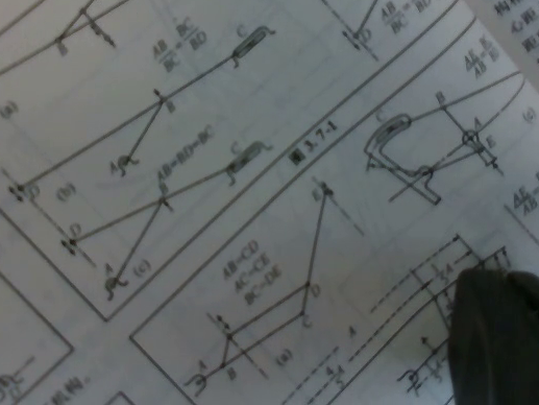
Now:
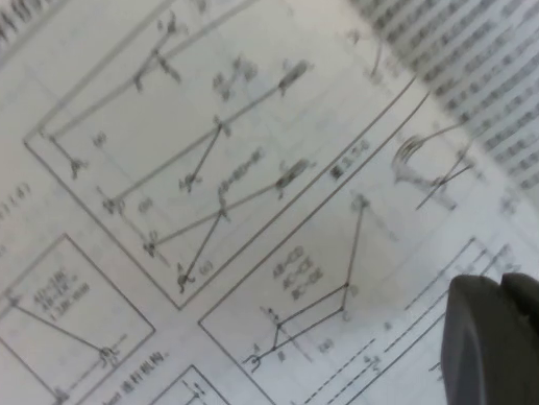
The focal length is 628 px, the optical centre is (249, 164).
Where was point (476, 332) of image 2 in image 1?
on the gripper
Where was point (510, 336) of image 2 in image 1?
on the gripper
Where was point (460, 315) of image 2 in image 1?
on the gripper
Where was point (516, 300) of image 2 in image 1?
on the gripper
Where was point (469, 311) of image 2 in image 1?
on the gripper
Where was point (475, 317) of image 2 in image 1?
on the gripper
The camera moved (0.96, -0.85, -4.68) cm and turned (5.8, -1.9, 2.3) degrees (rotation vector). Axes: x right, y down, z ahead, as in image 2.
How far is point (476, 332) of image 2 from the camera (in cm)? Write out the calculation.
Match in image 1: it moves with the camera, so can't triangulate
Depth by eye ≈ 9.2 cm
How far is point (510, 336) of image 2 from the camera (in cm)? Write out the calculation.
Match in image 1: it moves with the camera, so can't triangulate
Depth by eye ≈ 8.7 cm
